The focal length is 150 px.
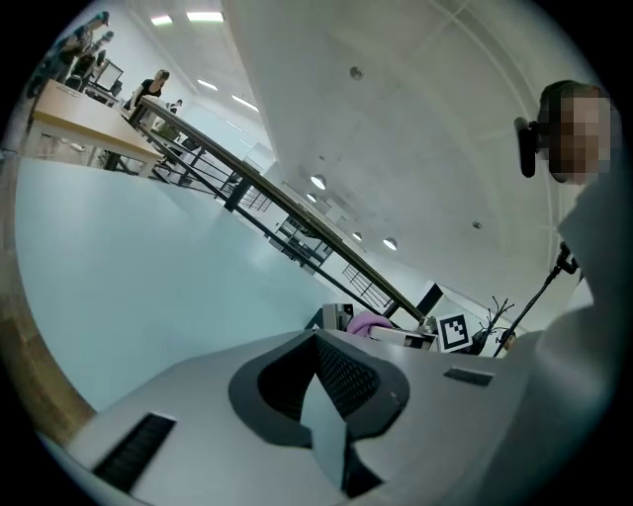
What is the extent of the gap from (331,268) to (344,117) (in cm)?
623.5

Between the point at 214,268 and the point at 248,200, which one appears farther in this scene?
the point at 248,200

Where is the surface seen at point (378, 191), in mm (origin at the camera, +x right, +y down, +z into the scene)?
(1777, -1766, 3961)

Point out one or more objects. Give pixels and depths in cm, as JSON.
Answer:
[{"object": "cloth", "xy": [368, 323], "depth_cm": 26.7}]

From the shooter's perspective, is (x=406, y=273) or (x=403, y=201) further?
(x=406, y=273)

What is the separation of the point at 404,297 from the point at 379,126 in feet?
10.238

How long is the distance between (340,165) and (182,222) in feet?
14.657

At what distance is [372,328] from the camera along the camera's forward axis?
0.261 meters

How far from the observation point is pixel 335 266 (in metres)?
7.486

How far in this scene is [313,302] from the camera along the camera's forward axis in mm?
546

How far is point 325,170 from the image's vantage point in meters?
4.459

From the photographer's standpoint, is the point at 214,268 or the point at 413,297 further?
the point at 413,297

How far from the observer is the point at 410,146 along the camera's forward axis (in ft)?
7.467

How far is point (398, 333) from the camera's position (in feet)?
0.745

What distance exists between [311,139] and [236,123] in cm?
270.6

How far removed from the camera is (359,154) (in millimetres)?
3232

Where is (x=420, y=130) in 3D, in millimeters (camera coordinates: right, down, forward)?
(1825, -2134, 1869)

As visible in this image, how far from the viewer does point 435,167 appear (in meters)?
2.280
